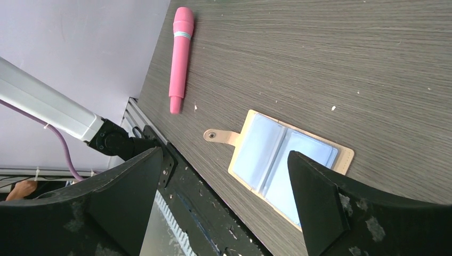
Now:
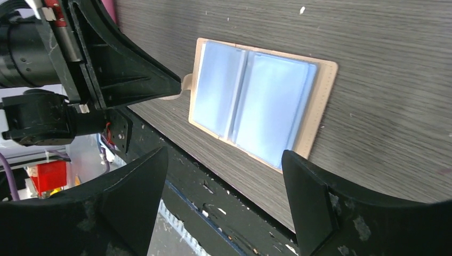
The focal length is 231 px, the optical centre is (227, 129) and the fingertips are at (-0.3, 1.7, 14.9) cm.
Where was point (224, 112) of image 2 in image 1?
[259, 170]
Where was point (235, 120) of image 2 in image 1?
[267, 178]
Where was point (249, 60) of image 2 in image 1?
[286, 135]
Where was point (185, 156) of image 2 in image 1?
[218, 200]
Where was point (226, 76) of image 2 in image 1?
[267, 142]
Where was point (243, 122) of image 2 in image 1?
[274, 181]
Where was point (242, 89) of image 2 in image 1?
[278, 155]
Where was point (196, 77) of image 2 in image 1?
[242, 138]
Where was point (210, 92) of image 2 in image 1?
[251, 152]
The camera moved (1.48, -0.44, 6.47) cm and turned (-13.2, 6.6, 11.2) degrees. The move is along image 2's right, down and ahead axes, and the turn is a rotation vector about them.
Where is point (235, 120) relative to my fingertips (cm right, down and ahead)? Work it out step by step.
Same point in image 1: (267, 178)
Lens distortion: small
With the camera's turn undone = (267, 178) rotated by (13.2, -6.6, -11.2) degrees = (243, 118)
Disparity in x = 243 − 235 = 8 px, too small to triangulate
Depth by eye ≈ 23.8 cm
Right of the camera = (x − centre x) × depth ÷ focal length = (235 − 227) × 23.8 ÷ 231 = 0.8 cm
Down from the camera = (y − centre y) × depth ÷ focal length = (120 − 129) × 23.8 ÷ 231 = -0.9 cm
Offset = (right, down, depth) − fingertips = (0.8, -0.9, 23.8) − (-0.3, 1.7, 14.9) = (1.1, -2.6, 8.9) cm
Between the fingers? no
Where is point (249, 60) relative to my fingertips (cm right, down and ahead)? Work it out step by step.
Same point in image 1: (286, 135)
Lens distortion: small, but the point shifts too little to triangulate reliably
Depth by eye ≈ 21.8 cm
Right of the camera = (x − centre x) × depth ÷ focal length = (249 − 227) × 21.8 ÷ 231 = 2.1 cm
Down from the camera = (y − centre y) × depth ÷ focal length = (60 − 129) × 21.8 ÷ 231 = -6.5 cm
Offset = (right, down, depth) − fingertips = (2.1, -6.5, 21.8) − (-0.3, 1.7, 14.9) = (2.4, -8.2, 6.9) cm
Between the fingers? no
